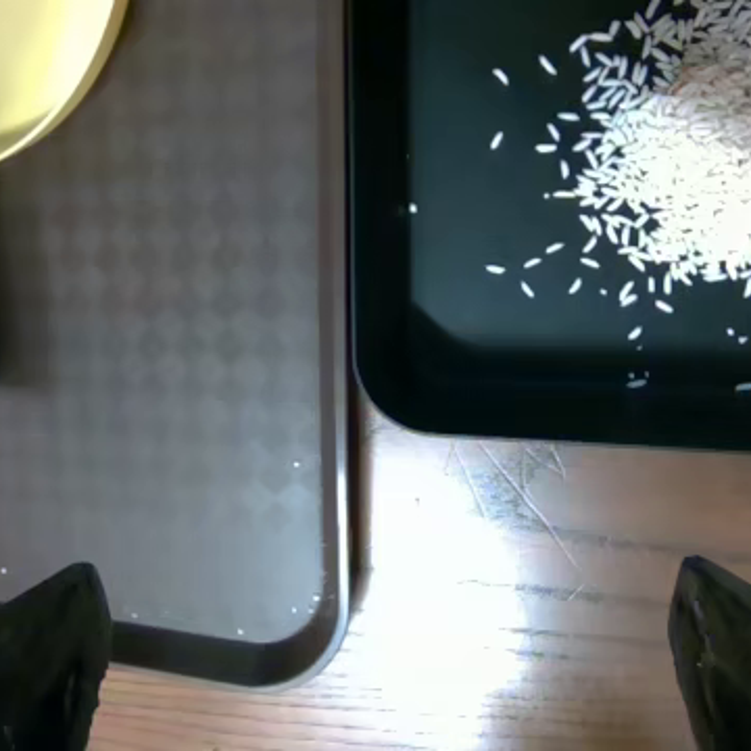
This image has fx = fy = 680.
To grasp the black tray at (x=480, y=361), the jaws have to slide right.
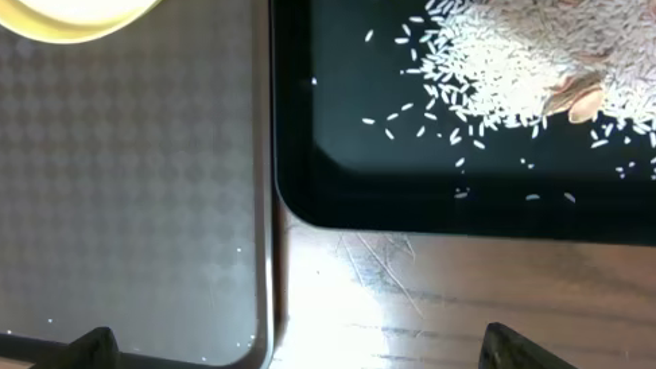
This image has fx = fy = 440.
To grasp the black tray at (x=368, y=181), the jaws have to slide right.
